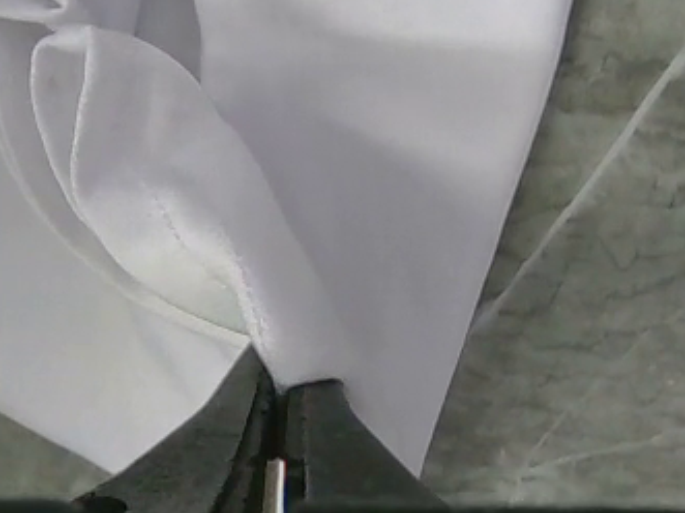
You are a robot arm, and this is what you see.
Farther one, the spot at 352,247 or the spot at 311,391?
[A] the spot at 352,247 [B] the spot at 311,391
A

How far does the camera sit from the spot at 421,425?
[A] 23.2 cm [B] 48.6 cm
A

Q: distance between the spot at 408,329 and the spot at 352,247?
[A] 2.7 cm [B] 5.8 cm [C] 0.6 cm [D] 1.3 cm
A

If I'm looking through this camera, how far away is the spot at 224,89?
[A] 10.1 cm [B] 20.7 cm
B

What's the range from the camera to the spot at 563,499?
[A] 10.5 cm [B] 23.2 cm [C] 7.1 cm [D] 15.6 cm
B

distance camera the spot at 679,272
[A] 10.6 cm [B] 39.3 cm [C] 5.5 cm [D] 20.4 cm
D

What's the distance from my viewpoint to the spot at 408,329?
[A] 21.8 cm [B] 12.4 cm
A

What's the 3D distance the spot at 679,272 to the spot at 421,425?
[A] 3.9 cm [B] 8.0 cm [C] 1.9 cm
B

